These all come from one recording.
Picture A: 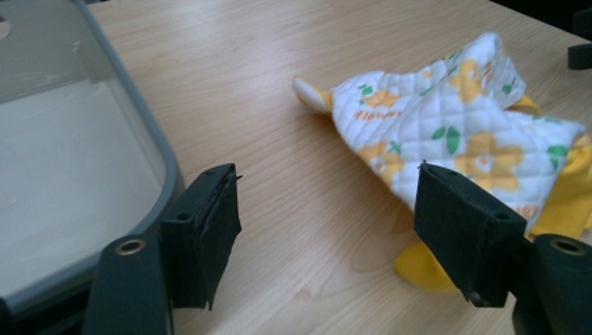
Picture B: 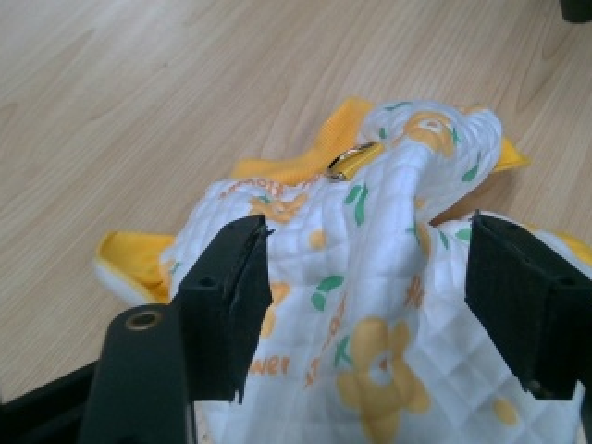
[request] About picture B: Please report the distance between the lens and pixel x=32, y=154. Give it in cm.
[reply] 25.1
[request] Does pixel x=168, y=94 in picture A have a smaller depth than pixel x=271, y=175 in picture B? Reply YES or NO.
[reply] NO
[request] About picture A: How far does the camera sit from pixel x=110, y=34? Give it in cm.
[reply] 35.9
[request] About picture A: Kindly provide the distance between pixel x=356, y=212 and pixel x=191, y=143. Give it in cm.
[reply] 14.8
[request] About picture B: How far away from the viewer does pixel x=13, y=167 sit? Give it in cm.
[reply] 24.9
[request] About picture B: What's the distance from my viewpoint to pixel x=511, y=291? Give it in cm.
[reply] 7.8
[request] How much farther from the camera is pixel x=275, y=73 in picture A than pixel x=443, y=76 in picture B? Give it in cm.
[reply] 7.6
